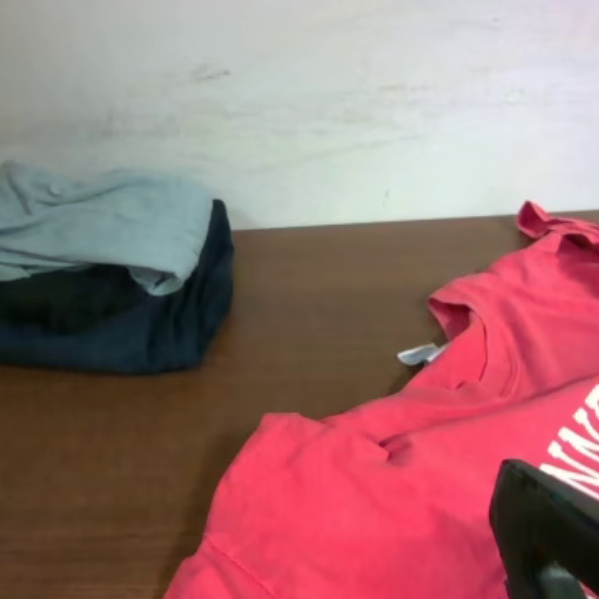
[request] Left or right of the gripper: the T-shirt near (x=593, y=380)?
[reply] right
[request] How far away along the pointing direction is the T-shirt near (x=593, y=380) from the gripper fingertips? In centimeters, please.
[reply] 21.2
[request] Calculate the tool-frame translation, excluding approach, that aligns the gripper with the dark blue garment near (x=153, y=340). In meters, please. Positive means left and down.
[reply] (0.058, 0.129)
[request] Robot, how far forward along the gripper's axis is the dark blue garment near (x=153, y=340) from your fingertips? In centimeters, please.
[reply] 27.3
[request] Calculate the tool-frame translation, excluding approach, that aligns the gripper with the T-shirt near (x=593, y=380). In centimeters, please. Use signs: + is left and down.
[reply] (-22.8, 12.2)
